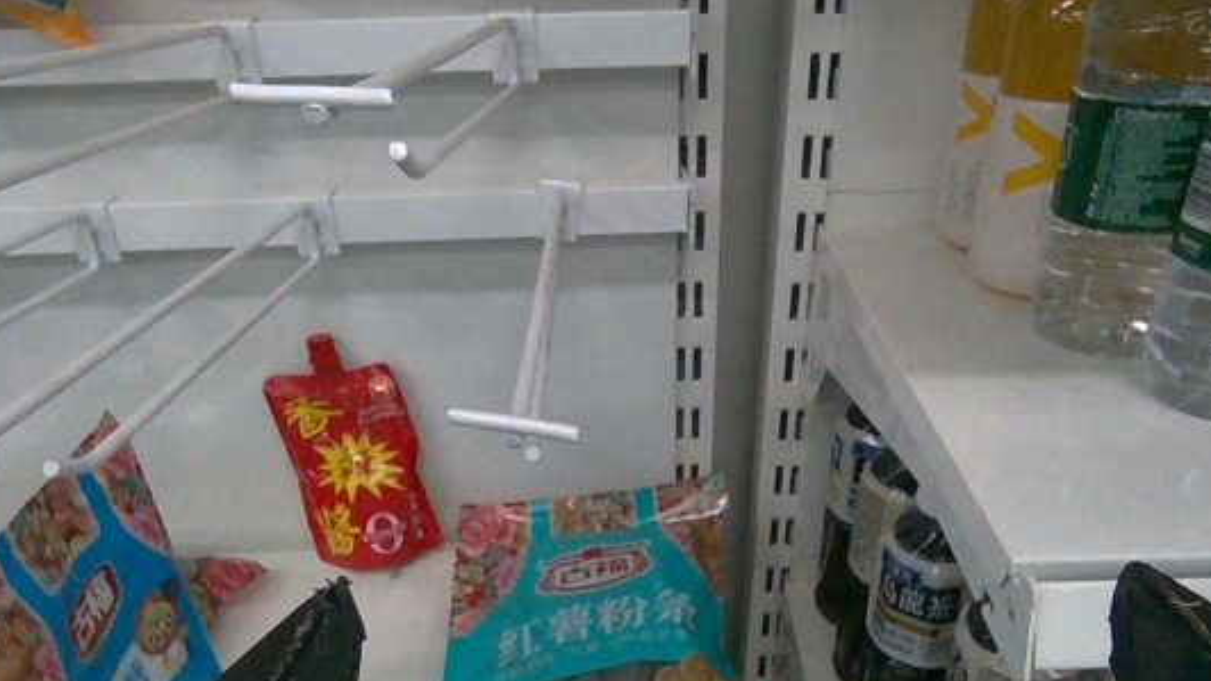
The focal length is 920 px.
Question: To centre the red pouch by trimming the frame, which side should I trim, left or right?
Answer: Right

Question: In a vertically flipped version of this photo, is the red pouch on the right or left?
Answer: Left

